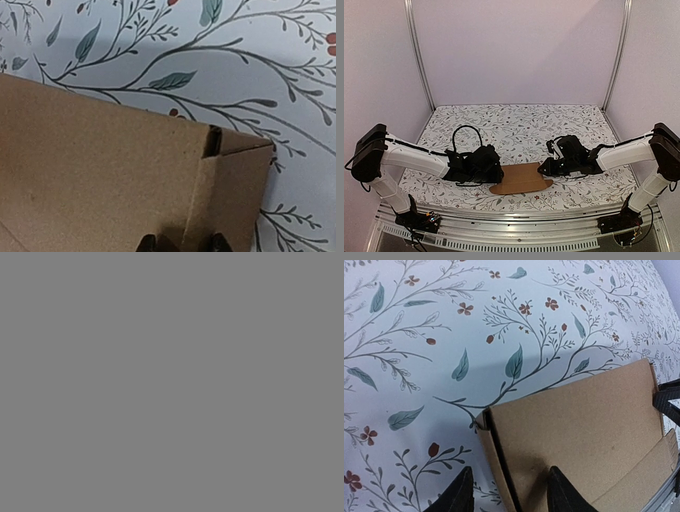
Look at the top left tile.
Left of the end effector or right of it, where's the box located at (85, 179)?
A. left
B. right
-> A.
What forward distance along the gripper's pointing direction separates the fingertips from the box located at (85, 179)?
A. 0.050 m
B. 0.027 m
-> B.
